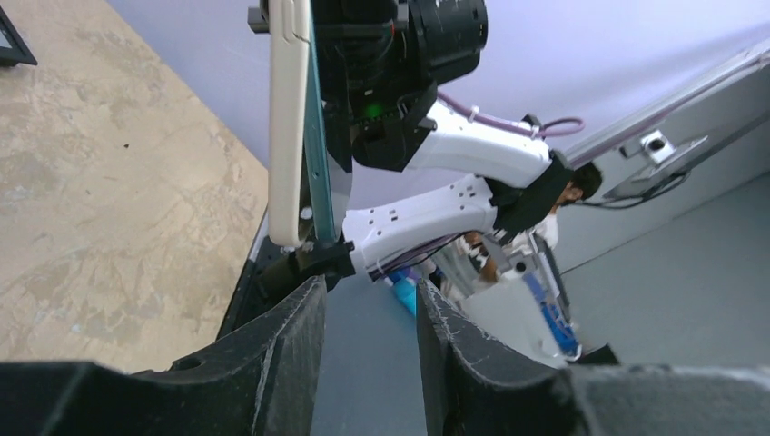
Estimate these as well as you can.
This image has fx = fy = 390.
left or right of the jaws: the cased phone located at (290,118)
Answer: left
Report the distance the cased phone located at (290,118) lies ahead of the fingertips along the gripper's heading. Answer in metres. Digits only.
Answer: 0.033
